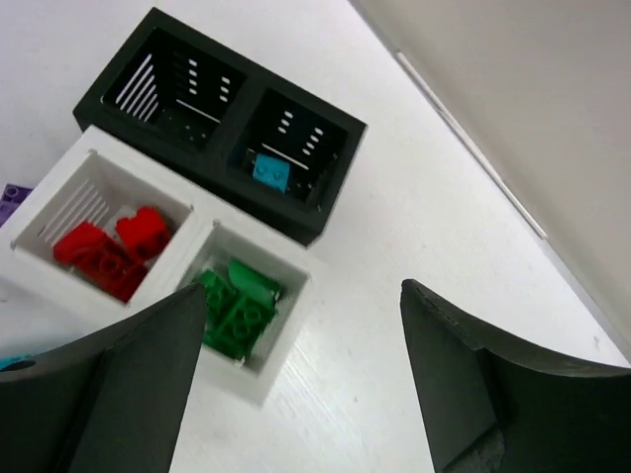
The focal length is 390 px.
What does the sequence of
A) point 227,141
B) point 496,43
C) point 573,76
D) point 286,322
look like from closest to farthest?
point 286,322, point 227,141, point 573,76, point 496,43

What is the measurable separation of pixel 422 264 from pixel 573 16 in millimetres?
288

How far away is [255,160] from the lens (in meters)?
0.39

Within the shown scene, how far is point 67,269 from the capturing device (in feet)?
0.99

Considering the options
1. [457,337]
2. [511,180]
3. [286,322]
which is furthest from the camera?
[511,180]

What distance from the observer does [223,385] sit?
241mm

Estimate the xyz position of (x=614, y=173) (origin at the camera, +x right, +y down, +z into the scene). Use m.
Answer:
(0.333, -0.070, 0.429)

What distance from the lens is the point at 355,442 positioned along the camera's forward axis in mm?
381

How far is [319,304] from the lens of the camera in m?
0.41

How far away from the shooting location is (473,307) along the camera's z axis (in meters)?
0.46

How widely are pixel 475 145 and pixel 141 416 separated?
54.0cm

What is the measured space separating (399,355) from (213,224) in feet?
0.85

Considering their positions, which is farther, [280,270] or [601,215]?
[601,215]

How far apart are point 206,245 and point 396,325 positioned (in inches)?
9.48

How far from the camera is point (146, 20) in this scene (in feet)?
0.94

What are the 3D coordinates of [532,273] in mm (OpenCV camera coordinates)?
(281, 48, 503)

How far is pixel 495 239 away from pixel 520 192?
0.09 m

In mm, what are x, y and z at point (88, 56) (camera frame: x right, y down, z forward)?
(-234, -185, 401)

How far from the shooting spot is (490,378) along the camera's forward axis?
7.3 centimetres

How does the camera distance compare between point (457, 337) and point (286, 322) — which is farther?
point (286, 322)

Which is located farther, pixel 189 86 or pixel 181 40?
pixel 189 86

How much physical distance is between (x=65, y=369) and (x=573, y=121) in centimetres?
51.4

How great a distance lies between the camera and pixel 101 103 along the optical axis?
0.859 feet
